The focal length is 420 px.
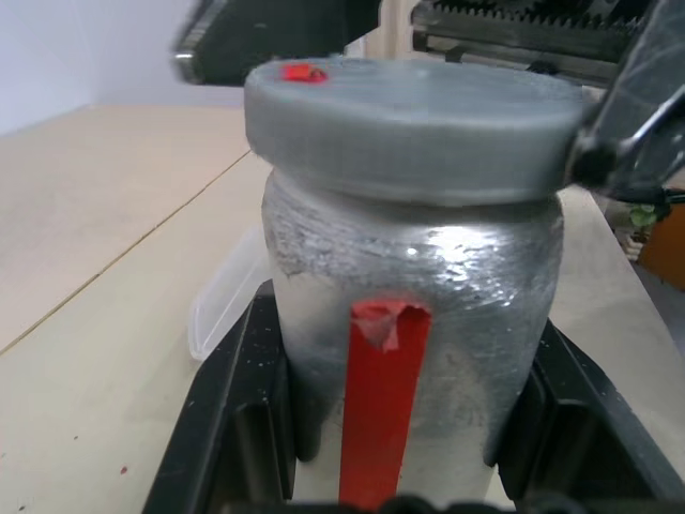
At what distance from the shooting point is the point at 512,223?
0.053 metres

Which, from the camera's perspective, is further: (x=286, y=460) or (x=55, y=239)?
(x=55, y=239)

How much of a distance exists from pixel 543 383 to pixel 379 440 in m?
0.026

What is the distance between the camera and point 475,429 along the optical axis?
6.3 cm

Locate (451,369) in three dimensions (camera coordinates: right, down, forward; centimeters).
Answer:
(1.4, 1.5, 5.6)

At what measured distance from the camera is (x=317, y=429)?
0.067m

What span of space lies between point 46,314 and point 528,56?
1.015ft

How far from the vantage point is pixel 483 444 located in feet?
0.215

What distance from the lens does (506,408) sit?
64 mm

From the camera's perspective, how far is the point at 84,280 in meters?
0.305

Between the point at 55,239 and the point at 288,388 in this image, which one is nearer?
the point at 288,388

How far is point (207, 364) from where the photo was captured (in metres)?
0.064

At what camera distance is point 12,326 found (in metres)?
0.265

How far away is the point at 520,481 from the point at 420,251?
4.3 centimetres

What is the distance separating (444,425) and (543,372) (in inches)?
0.69

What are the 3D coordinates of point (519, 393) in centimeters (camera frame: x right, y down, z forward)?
(2.7, 2.1, 6.4)

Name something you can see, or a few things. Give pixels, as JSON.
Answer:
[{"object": "jar", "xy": [412, 312]}]

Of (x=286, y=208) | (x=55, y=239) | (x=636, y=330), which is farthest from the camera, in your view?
(x=55, y=239)
